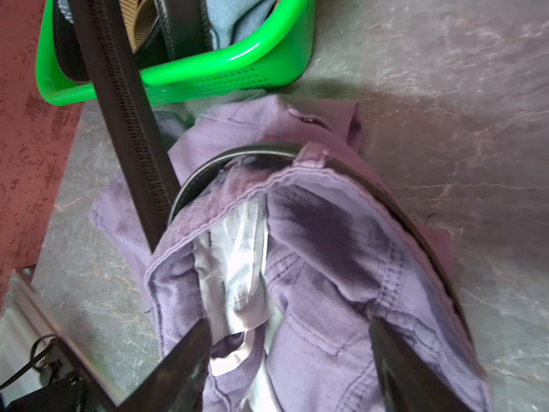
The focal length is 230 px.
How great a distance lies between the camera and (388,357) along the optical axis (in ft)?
0.253

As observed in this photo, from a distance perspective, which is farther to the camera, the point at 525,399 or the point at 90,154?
the point at 90,154

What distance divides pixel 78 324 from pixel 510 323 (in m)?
0.547

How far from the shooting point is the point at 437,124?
18.3cm

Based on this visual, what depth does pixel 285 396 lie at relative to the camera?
0.543 feet

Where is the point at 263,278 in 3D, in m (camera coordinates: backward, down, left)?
(-0.170, 0.049, 0.008)

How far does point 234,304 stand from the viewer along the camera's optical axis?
0.164 m

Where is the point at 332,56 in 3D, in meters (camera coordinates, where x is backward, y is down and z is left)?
(-0.234, -0.144, -0.061)

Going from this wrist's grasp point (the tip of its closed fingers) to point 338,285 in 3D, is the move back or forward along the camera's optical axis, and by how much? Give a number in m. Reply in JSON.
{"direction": "forward", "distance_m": 0.051}

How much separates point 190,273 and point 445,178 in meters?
0.202

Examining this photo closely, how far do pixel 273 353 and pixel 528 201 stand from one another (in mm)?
209

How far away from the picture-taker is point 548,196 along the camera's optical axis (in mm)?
147

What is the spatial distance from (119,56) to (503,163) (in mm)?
321

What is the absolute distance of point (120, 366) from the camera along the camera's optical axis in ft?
1.109

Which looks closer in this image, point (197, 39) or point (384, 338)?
point (384, 338)

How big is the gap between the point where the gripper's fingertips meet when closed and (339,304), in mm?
66

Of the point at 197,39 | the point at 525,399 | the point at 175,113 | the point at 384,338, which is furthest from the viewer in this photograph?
the point at 175,113

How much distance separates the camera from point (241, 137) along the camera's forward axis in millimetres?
199

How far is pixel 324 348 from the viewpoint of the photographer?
14.8cm

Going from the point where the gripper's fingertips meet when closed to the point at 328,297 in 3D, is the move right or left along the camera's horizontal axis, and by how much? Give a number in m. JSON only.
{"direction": "right", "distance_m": 0.029}

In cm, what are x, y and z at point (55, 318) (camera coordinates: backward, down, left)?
(-43.2, 18.3, 38.2)

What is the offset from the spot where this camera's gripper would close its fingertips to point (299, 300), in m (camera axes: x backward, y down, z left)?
(-0.061, 0.010, -0.010)

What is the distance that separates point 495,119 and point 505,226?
76 millimetres

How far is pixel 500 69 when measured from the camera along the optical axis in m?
0.167

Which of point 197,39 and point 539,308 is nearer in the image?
point 539,308

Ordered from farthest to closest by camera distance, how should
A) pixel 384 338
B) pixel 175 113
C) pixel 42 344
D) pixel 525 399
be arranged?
1. pixel 42 344
2. pixel 175 113
3. pixel 525 399
4. pixel 384 338

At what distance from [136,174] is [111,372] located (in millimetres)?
316
